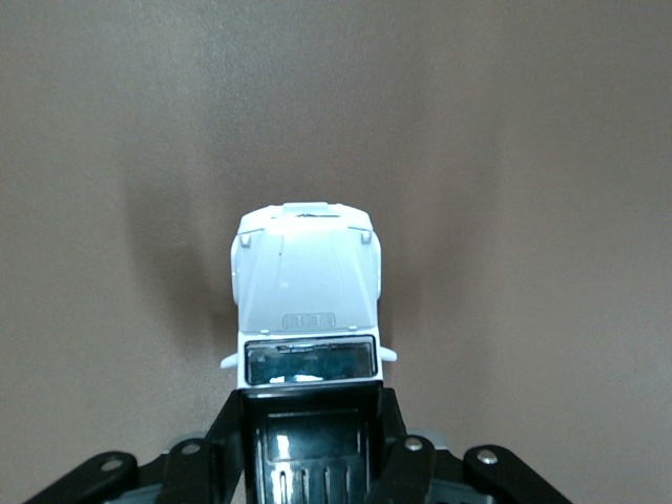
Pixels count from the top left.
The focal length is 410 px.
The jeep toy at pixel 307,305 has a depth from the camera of five inches.
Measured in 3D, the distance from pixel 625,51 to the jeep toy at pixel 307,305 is seven inches.
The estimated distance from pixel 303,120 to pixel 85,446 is six inches.
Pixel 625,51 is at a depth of seven inches.
